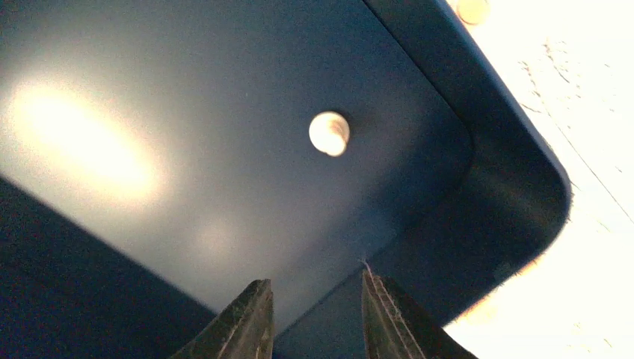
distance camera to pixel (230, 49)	12.1cm
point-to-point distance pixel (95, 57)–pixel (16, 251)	9.8cm
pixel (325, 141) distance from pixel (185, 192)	6.6cm
